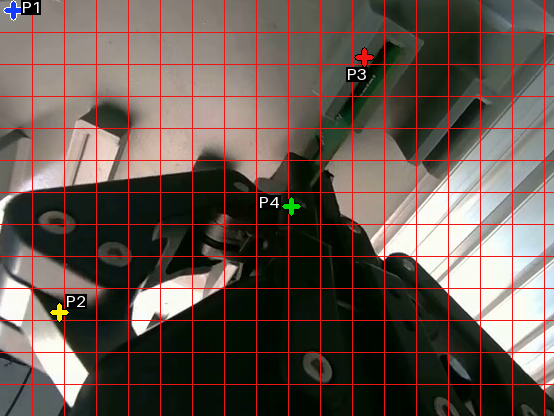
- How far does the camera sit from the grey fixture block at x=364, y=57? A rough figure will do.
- 12 centimeters.
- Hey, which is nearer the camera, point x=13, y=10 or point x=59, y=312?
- Point x=59, y=312.
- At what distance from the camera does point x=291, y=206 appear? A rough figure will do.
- 12 centimeters.
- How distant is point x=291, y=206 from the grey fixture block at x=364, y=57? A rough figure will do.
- 5 centimeters.
